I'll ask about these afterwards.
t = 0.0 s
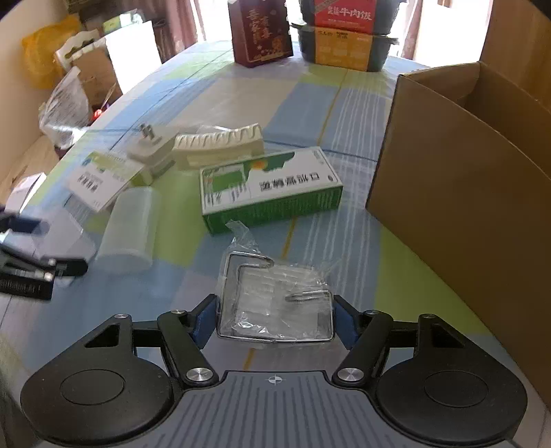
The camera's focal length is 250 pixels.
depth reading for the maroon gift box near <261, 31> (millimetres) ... 355
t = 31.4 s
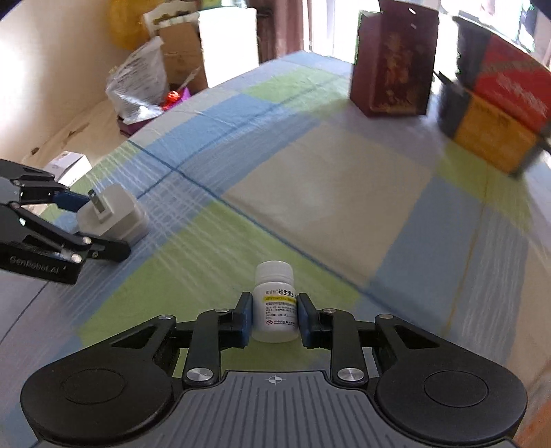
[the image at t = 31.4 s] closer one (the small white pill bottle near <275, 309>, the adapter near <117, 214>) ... small white pill bottle
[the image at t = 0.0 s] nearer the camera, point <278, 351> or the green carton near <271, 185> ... point <278, 351>
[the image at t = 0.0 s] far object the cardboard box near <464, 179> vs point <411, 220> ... point <411, 220>
